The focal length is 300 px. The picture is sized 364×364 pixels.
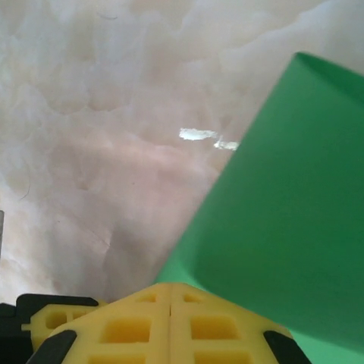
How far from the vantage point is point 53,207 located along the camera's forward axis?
0.588ft

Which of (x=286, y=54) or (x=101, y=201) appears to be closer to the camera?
(x=286, y=54)

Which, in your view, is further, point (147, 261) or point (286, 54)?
point (147, 261)

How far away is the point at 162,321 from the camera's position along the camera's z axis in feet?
0.220

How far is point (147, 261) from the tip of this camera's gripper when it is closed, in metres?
0.055

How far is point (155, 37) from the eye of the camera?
0.125m

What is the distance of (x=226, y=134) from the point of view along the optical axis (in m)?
0.115

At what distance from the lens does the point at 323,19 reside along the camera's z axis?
0.306ft

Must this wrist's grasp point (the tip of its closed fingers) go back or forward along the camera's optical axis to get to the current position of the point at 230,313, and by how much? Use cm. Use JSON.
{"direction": "back", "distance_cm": 2.2}

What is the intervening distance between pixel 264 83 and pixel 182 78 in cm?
3.4

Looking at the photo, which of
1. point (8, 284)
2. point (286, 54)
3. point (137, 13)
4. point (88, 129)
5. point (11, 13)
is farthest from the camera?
point (8, 284)

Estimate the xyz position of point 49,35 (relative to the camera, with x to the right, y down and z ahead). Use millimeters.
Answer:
(-72, -80, 159)

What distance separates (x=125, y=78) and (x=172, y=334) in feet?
0.365

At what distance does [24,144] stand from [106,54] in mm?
87

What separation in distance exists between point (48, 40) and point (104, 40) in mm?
43

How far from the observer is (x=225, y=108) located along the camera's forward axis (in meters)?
0.114

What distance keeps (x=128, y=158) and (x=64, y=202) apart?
0.191 ft

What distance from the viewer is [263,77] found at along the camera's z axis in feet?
0.344

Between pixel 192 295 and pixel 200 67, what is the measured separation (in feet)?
0.273

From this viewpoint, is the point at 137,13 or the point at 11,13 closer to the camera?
the point at 137,13

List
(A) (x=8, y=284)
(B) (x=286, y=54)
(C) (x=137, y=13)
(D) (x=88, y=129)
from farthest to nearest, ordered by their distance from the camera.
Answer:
(A) (x=8, y=284) → (D) (x=88, y=129) → (C) (x=137, y=13) → (B) (x=286, y=54)

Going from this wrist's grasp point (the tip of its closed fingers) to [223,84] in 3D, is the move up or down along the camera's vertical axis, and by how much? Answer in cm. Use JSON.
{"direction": "up", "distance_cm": 7.3}

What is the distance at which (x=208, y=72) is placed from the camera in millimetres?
115

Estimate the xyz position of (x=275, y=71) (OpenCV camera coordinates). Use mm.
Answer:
(32, -38, 103)

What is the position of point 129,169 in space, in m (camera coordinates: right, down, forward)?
(-0.025, -0.006, 0.143)

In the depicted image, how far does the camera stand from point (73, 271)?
178 millimetres

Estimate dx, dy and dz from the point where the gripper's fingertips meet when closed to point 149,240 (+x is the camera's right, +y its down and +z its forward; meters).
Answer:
(-0.013, -0.008, 0.051)
